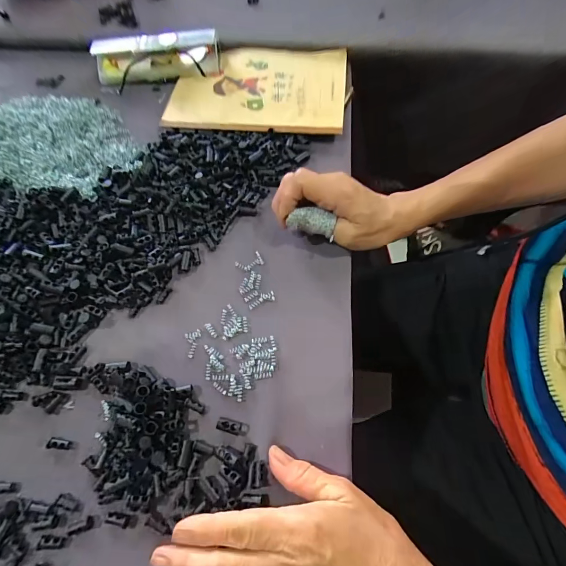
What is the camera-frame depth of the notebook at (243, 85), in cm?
41.9
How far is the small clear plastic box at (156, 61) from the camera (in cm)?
42.7
